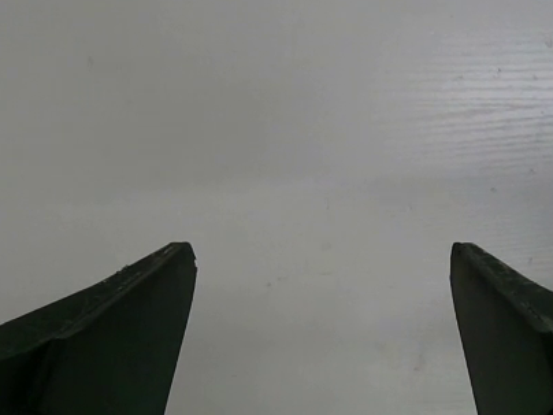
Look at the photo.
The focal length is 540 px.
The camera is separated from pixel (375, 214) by 30.1 cm.
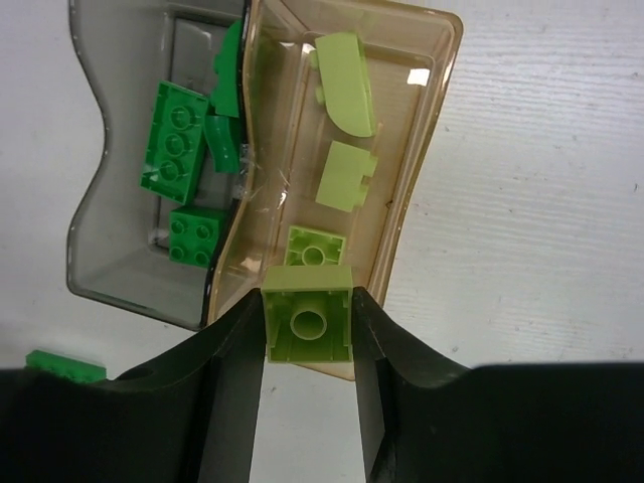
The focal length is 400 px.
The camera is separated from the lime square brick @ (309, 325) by 14.4 cm.
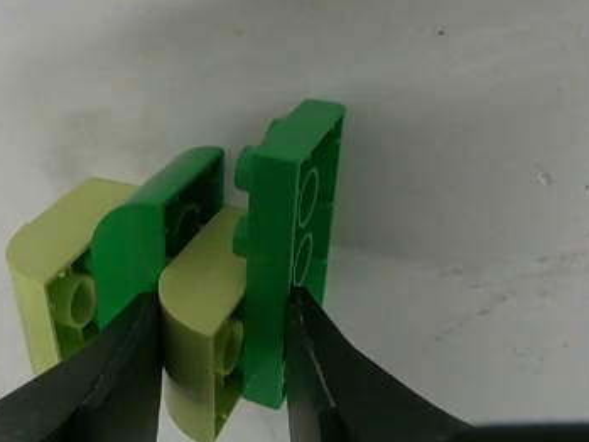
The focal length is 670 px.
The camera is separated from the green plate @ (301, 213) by 13.0 cm.
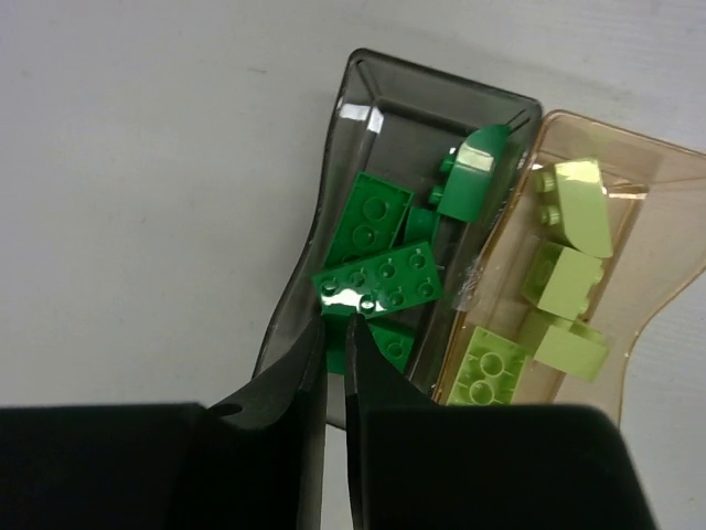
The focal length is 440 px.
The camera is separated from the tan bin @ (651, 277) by 22.9 cm.
